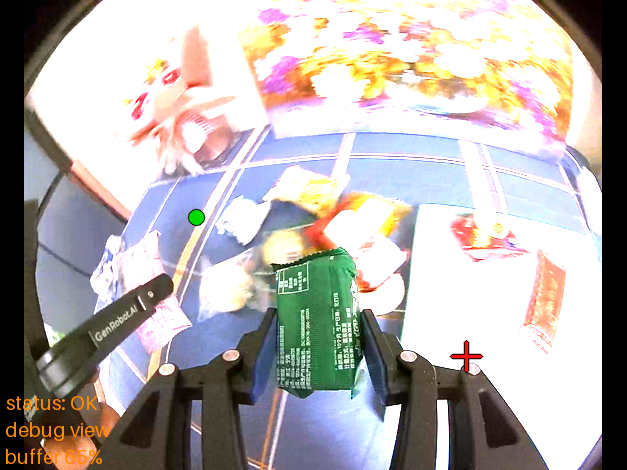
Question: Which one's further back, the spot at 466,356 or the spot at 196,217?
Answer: The spot at 196,217.

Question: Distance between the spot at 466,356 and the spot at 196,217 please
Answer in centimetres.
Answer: ~45.6 centimeters.

